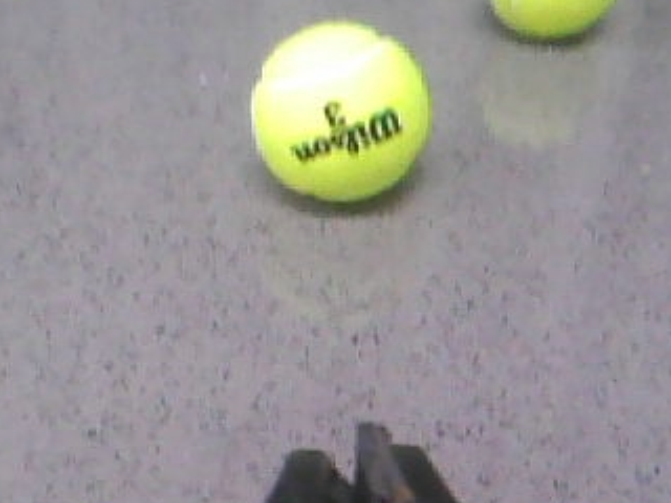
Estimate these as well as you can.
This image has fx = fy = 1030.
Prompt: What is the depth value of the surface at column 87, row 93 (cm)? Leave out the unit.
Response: 46.4

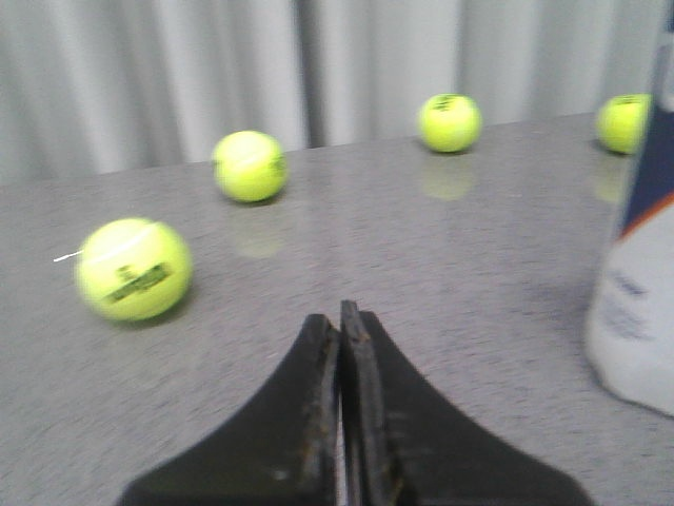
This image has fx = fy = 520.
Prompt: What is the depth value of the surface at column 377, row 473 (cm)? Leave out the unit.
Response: 7.0

